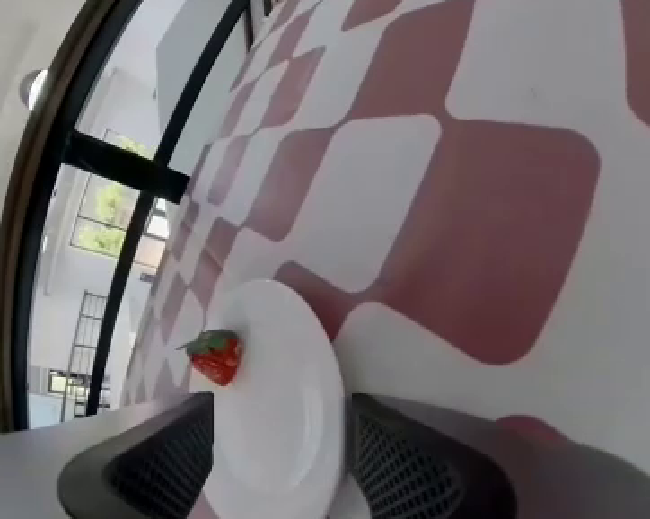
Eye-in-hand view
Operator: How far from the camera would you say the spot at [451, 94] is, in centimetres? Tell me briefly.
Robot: The z-distance from the camera to the spot at [451, 94] is 10.9cm.
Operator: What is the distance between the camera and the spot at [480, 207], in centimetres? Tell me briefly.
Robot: Measured from the camera, the spot at [480, 207] is 9.2cm away.
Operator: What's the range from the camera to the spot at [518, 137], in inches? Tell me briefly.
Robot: The camera sees the spot at [518, 137] at a depth of 3.4in.
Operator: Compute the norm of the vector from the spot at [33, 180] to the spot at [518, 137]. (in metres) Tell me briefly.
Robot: Between the spot at [33, 180] and the spot at [518, 137], the distance is 0.562m.
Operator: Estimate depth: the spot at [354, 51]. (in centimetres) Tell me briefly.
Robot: The depth of the spot at [354, 51] is 16.6cm.
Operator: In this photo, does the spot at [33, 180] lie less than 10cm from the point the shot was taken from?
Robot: No.
